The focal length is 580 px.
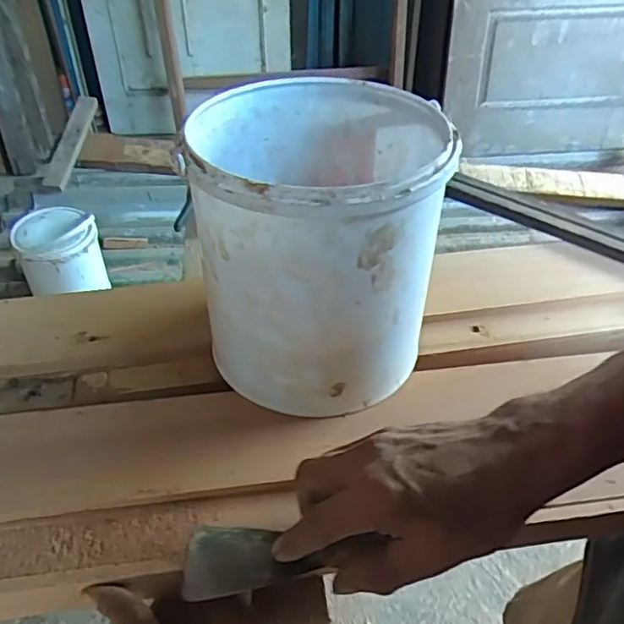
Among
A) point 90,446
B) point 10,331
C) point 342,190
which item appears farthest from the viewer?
point 10,331

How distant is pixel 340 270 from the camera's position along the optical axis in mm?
350

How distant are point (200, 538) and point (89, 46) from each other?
263.2 cm

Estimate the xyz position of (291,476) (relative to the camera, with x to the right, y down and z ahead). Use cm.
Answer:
(-1.4, 11.3, 40.1)

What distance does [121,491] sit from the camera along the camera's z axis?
0.392 metres

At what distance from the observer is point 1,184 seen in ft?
8.108

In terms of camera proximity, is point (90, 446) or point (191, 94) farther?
point (191, 94)

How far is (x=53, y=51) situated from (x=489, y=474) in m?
2.767

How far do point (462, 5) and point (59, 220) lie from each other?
74.64 inches

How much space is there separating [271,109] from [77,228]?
0.981 metres

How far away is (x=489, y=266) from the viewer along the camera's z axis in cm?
58.4

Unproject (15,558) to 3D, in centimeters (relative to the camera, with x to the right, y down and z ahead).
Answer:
(-18.7, 15.6, 36.7)

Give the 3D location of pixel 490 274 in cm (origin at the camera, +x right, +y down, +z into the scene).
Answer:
(17.7, -3.7, 57.6)

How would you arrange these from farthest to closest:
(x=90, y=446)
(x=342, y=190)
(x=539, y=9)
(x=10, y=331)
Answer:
(x=539, y=9) → (x=10, y=331) → (x=90, y=446) → (x=342, y=190)

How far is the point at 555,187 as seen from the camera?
6.151ft

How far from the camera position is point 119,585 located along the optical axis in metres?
0.362

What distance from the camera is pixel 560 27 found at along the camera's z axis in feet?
8.215

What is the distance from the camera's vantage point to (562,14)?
248.4 centimetres

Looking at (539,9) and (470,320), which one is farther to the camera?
(539,9)

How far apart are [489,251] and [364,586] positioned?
1.241ft

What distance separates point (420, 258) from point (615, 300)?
10.96 inches

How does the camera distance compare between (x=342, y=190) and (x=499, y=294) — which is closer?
(x=342, y=190)

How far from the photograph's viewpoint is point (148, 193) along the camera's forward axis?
5.706ft
